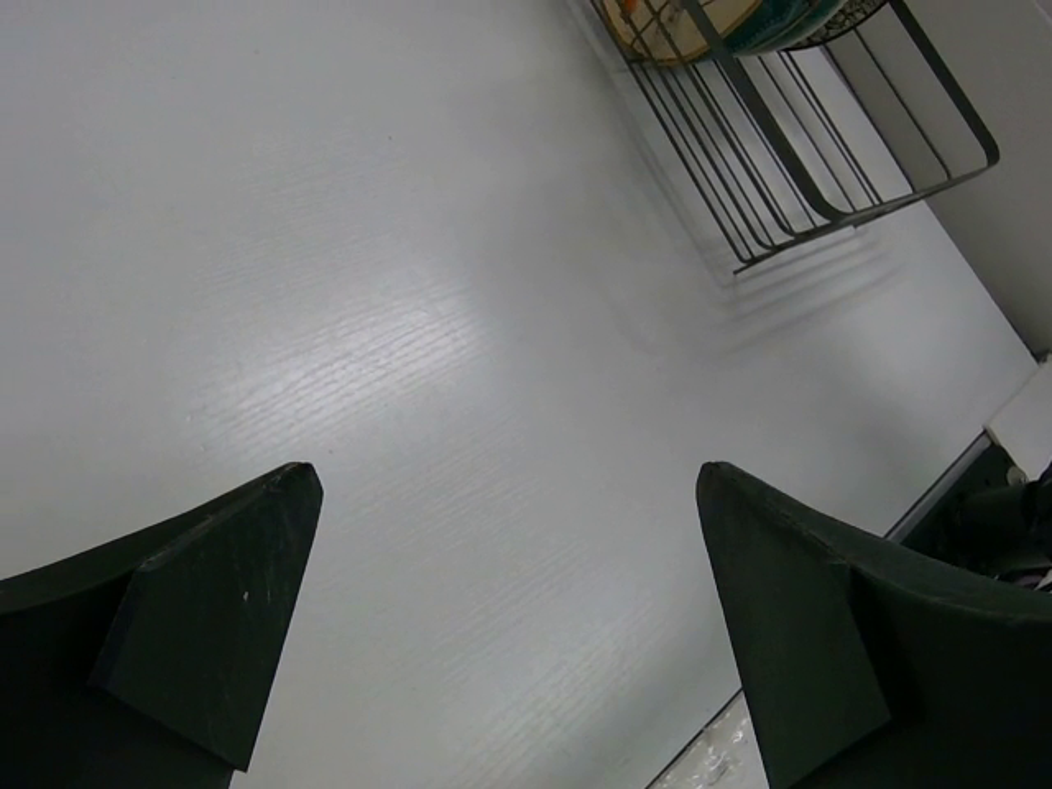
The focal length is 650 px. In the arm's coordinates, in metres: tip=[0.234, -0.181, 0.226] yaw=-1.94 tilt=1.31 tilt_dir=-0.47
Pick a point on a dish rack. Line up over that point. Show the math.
Dish rack: pixel (786, 165)
Going straight down, the gripper lands at: (369, 585)
Error right in the image ≈ 0.226 m
Error up in the image ≈ 0.261 m
Image right, in the arm's axes = (cos(yaw), sin(yaw)) = (cos(-1.94), sin(-1.94)) = (-0.361, -0.933)
Image up, in the arm's axes = (-sin(yaw), cos(yaw)) = (0.933, -0.361)
Move = error right × image right + error up × image up = 0.226 × (-0.361, -0.933) + 0.261 × (0.933, -0.361) = (0.162, -0.305) m
New position = tip + move = (0.234, -0.181) + (0.162, -0.305) = (0.396, -0.486) m
Distance to move = √(0.162² + (-0.305)²) = 0.345 m
Lined up already (within 0.02 m)? 0.345 ≥ 0.02, so no
